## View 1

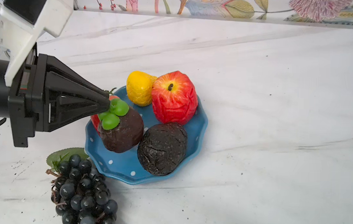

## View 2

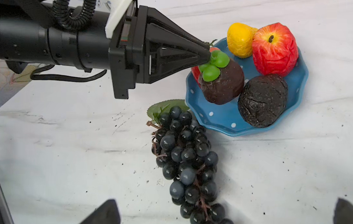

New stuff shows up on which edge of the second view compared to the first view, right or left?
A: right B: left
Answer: B
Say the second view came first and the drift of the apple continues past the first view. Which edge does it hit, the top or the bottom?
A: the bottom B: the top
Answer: A
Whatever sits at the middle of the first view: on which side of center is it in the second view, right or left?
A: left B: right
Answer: B
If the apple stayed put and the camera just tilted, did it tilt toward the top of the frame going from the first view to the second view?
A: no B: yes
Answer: A
